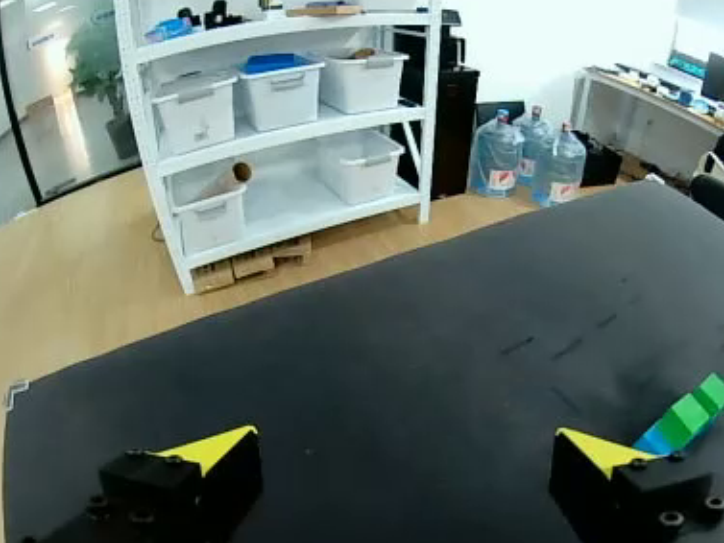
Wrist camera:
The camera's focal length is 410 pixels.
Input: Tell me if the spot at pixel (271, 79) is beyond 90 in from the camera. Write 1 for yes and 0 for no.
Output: 0
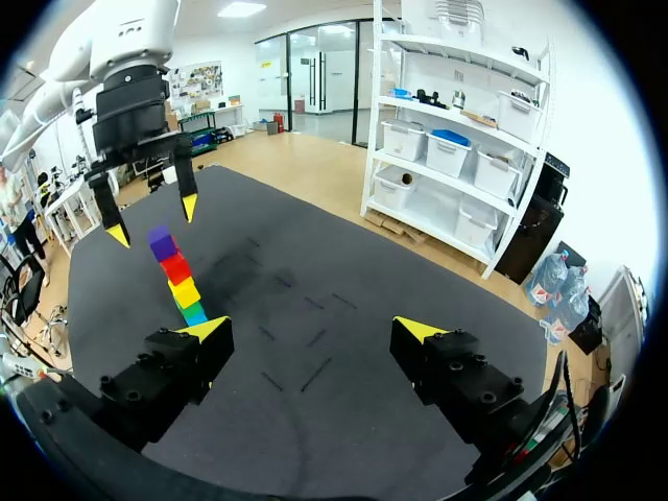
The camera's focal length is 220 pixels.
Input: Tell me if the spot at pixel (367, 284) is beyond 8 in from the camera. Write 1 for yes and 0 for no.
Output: 1
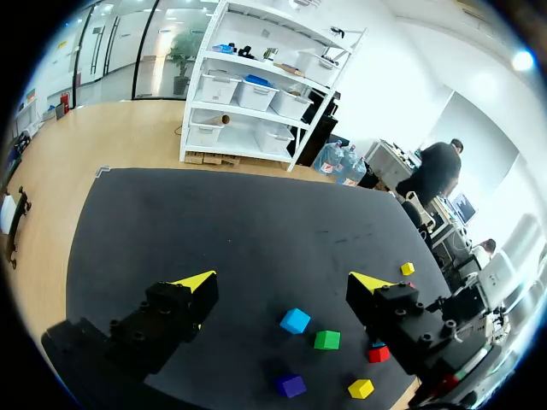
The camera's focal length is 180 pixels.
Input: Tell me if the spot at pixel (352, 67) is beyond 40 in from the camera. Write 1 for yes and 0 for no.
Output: 1
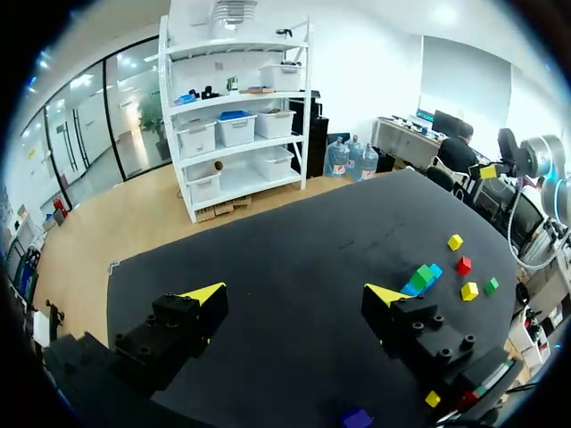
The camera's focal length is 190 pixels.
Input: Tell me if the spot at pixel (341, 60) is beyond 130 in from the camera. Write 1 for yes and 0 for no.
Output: 0
